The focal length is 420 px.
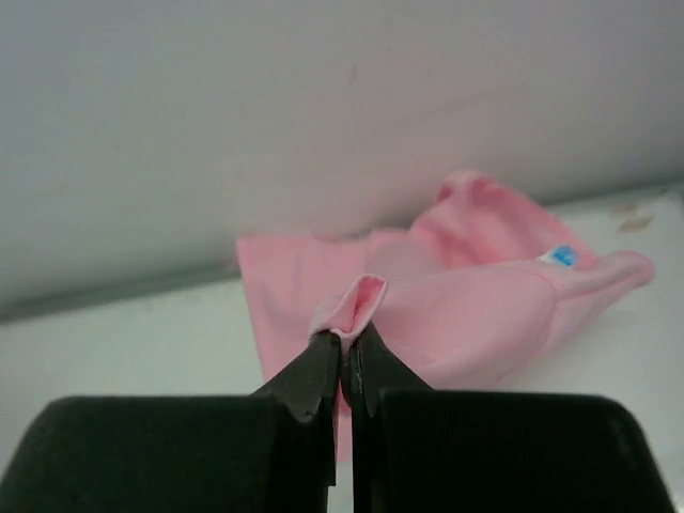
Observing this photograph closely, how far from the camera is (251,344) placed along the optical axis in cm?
50.9

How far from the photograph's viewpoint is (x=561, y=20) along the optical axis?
0.30m

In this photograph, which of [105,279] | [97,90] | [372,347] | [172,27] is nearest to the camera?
[372,347]

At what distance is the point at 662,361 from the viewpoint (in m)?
0.35

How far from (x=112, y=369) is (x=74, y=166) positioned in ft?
0.94

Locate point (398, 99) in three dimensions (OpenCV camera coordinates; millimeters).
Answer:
(44, -139, 365)

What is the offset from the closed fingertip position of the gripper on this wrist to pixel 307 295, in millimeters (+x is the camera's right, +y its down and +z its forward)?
(-46, 20, 358)

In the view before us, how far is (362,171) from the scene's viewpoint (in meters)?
0.45

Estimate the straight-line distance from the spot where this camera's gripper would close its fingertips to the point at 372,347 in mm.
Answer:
41

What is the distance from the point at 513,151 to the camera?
0.41 metres

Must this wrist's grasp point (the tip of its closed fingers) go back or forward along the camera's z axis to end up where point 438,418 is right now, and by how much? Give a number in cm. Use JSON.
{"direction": "back", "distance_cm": 11.6}

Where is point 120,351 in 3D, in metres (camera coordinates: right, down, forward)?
(-0.319, 0.129, 0.587)

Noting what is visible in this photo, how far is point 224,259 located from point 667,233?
20.43 inches

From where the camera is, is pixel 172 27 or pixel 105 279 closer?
pixel 172 27

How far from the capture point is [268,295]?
526 mm

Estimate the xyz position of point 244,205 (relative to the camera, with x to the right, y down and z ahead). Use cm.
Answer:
(-12.3, -6.4, 50.1)

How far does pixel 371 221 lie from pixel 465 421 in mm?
492

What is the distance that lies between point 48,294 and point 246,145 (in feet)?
1.74

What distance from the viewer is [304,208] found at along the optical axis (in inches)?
19.74

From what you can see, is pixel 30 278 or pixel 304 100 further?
pixel 30 278

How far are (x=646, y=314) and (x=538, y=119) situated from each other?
200 mm

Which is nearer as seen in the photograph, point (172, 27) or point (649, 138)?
point (172, 27)

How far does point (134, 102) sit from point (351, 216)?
0.26 m

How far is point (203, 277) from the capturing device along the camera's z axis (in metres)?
0.59

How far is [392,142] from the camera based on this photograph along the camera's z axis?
408 mm

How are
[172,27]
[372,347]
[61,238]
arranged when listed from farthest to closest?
[61,238], [172,27], [372,347]

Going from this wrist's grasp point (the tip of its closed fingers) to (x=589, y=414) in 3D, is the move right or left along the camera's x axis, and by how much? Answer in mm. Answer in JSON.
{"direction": "right", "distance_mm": 21}
